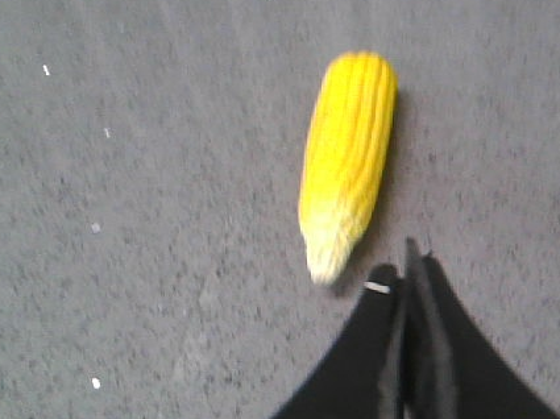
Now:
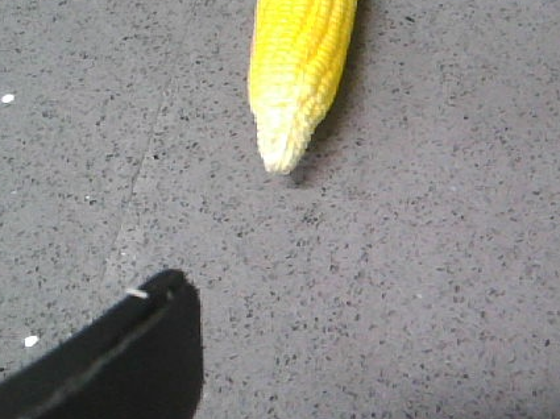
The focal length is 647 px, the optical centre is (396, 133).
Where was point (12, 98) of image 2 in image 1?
[99, 227]
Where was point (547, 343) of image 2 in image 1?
out of view
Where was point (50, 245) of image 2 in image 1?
[127, 348]
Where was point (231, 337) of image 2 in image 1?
out of view
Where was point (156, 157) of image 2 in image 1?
[218, 274]
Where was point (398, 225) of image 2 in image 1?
hidden
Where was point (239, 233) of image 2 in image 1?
[287, 337]
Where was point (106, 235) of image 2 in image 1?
[174, 339]
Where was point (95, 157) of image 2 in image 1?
[167, 275]
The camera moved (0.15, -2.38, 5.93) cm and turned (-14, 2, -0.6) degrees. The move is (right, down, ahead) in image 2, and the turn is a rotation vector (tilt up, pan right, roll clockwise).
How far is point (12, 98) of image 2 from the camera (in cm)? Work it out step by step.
Match in image 1: (99, 227)
Lens distortion: small
Corrected for the turn = (99, 227) rotated by (14, -2, 0.6) degrees = (73, 65)
Parallax in x = 73 - 12 = 61 px
Pixels from centre = 73 - 396 = -323 px
Depth = (focal length * move right - pixels from centre * move ahead) / parallax = (647 * 0.15 - (-323) * 5.93) / 61 = (97.05 - (-1915.39)) / 61 = 2012.44 / 61 = 33.0 cm
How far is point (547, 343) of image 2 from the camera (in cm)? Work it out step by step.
Match in image 1: out of view, so can't triangulate
Depth by eye ~ 25.9 cm
